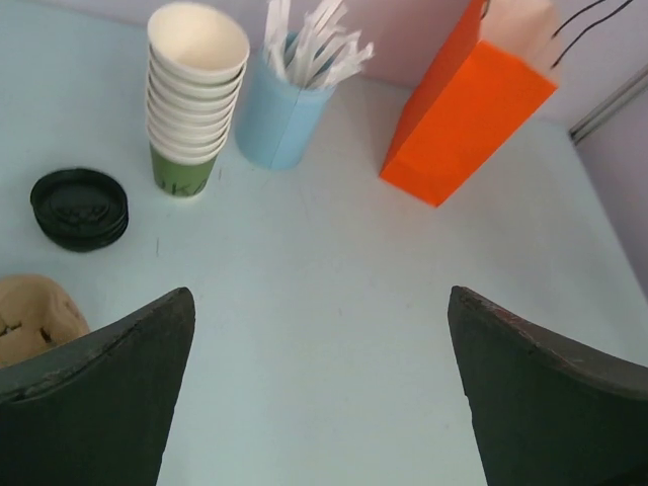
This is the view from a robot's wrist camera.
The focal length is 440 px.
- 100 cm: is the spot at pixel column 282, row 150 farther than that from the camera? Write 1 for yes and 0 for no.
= 0
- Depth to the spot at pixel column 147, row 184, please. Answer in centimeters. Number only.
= 55.7
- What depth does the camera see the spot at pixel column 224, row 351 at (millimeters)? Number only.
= 493
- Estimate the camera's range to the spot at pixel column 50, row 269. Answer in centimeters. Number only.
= 46.9
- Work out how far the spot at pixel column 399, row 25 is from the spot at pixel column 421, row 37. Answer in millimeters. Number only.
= 50
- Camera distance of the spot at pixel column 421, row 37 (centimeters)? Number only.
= 76.6
